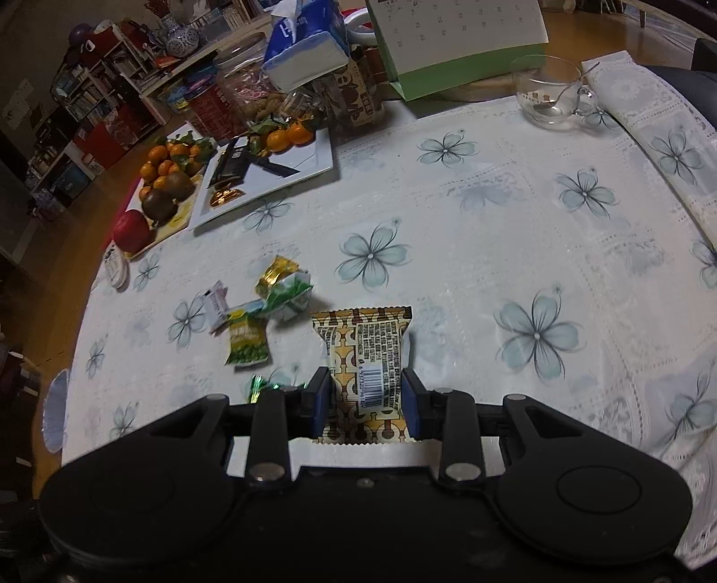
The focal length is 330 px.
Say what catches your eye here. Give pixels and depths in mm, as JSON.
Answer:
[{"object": "brown-and-cream patterned snack packet", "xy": [364, 358], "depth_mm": 145}]

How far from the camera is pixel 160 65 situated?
1660 millimetres

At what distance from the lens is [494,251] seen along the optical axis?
0.306m

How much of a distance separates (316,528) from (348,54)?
1.488 ft

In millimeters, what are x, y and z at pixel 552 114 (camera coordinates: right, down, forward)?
(256, -250, 363)

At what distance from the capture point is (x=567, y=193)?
1.018 feet

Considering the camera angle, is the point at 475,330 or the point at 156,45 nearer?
the point at 475,330

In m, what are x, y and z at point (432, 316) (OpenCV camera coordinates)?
(0.057, 0.019, 0.295)

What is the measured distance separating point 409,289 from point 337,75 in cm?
30.9

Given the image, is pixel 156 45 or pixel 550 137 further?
pixel 156 45

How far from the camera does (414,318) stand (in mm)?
300

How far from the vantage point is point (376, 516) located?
4.7 centimetres

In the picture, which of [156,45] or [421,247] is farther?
[156,45]

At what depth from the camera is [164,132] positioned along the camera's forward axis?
187.3cm

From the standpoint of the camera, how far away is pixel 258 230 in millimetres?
427

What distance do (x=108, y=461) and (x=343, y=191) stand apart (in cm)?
40.4

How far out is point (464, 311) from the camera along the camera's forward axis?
28.7cm

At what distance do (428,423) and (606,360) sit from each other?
217mm
